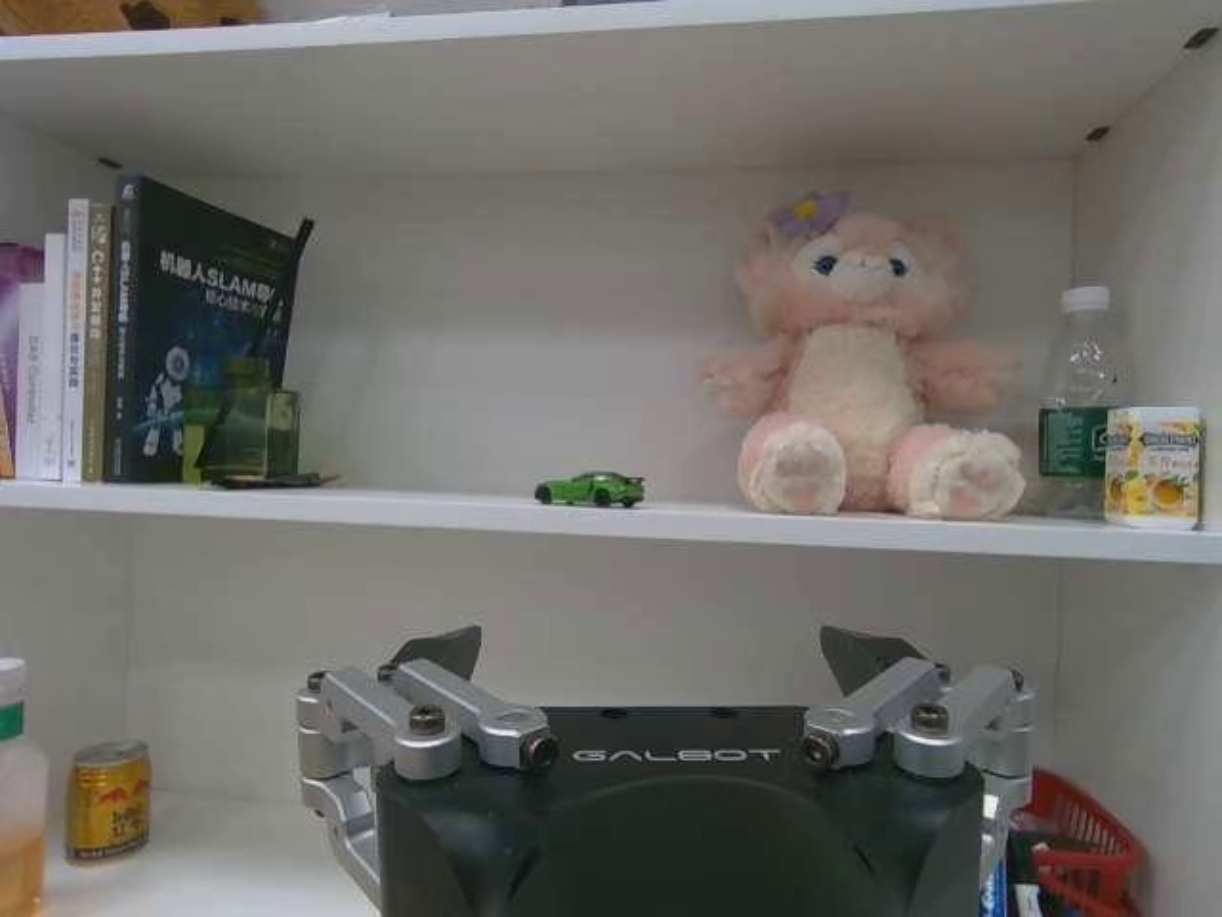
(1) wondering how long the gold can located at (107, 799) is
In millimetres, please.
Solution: Approx. 96 millimetres
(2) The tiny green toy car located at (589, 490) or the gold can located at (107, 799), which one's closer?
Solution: The tiny green toy car
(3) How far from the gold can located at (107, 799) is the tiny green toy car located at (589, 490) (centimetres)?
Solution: Approx. 53.9 centimetres
